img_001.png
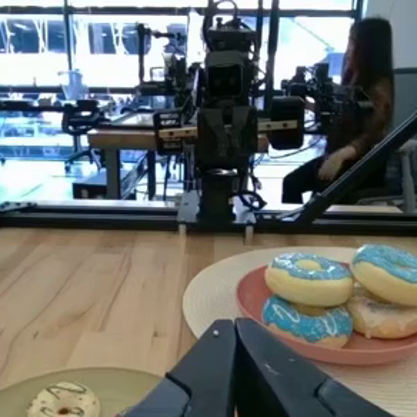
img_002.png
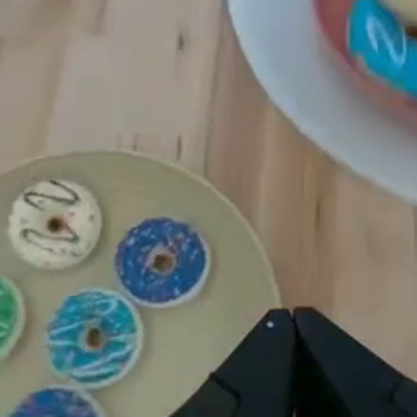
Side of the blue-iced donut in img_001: right.
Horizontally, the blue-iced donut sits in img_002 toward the left.
